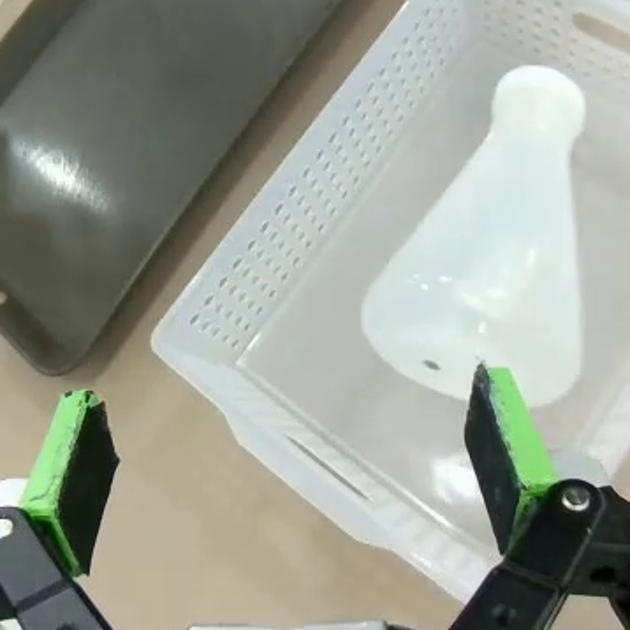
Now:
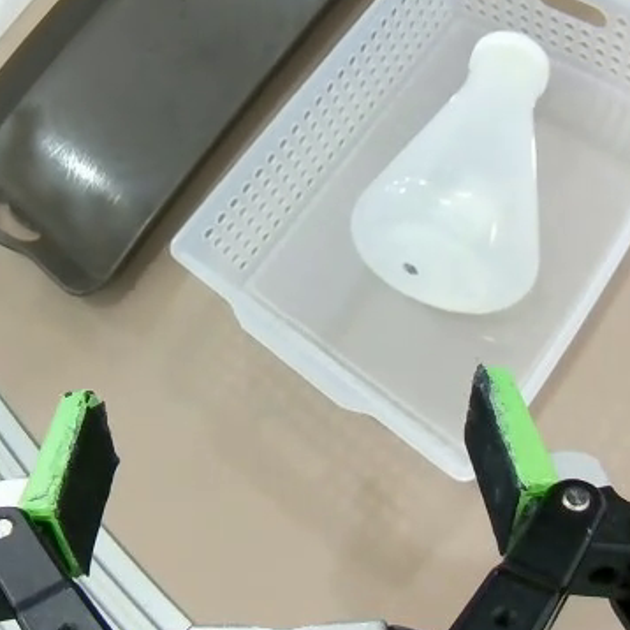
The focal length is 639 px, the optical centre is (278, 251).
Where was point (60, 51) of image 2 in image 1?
[22, 77]
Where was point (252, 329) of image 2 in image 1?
[253, 449]
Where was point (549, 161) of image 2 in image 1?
[586, 216]
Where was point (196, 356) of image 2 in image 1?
[187, 445]
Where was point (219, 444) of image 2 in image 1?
[218, 544]
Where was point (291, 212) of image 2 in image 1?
[289, 280]
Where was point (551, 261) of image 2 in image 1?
[590, 337]
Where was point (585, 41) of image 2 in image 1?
[626, 75]
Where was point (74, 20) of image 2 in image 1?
[36, 40]
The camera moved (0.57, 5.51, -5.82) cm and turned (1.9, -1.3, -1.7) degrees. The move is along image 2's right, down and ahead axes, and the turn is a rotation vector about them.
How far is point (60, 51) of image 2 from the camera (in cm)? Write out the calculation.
Match in image 1: (22, 77)
Lens distortion: too large to triangulate
Depth ≈ 59.7 cm
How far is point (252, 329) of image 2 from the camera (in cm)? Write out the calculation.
Match in image 1: (253, 449)
Lens distortion: small
Corrected for the turn = (253, 449) rotated by (-1.9, 1.3, 1.7) degrees = (261, 472)
Shift in y = 472 - 329 = 143 px
Pixels from centre = 472 - 251 = 221 px
Depth = (focal length * move down - pixels from centre * move ahead) / shift = (639 * 5.51 - 221 * (-5.82)) / 143 = (3520.89 - (-1286.22)) / 143 = 4807.11 / 143 = 33.6 cm
